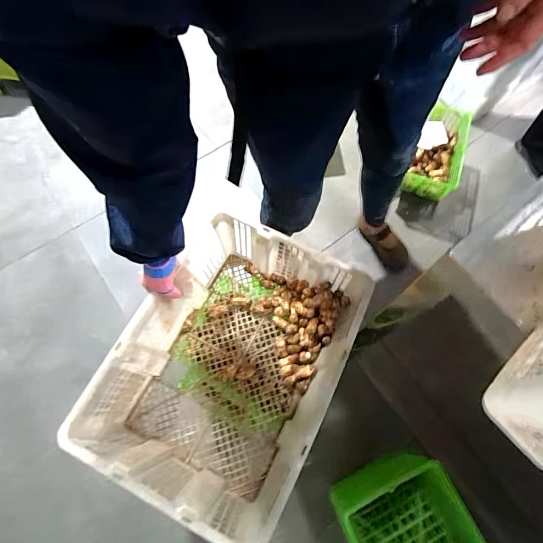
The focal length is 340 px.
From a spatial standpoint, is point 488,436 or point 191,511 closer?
point 191,511

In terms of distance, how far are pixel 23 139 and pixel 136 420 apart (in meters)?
1.258

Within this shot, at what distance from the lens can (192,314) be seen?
2.486ft

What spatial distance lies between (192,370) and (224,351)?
0.073 metres

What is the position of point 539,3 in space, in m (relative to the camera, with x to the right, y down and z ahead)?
(0.227, -0.227, 0.262)

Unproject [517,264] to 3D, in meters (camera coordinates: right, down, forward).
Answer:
(0.250, -0.008, 0.328)

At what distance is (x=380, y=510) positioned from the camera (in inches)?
27.68

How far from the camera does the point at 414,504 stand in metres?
0.699

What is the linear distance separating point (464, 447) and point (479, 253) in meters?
0.744

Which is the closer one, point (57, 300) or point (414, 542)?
point (414, 542)

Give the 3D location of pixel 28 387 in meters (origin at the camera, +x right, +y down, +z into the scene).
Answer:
(-0.744, 0.356, 1.099)

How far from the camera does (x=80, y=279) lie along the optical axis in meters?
1.202

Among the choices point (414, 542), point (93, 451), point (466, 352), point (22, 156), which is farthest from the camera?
point (22, 156)

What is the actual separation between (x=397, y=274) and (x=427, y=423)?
0.434 metres

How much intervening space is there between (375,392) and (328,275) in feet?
1.785

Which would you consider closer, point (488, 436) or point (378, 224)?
point (488, 436)

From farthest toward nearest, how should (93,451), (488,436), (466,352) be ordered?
(466,352) → (488,436) → (93,451)

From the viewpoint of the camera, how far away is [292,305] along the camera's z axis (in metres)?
0.718

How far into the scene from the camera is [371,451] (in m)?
0.969

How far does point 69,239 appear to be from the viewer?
120.7cm

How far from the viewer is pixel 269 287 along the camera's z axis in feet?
2.513

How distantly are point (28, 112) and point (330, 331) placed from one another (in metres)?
1.537

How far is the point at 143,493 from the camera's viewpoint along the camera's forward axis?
512mm
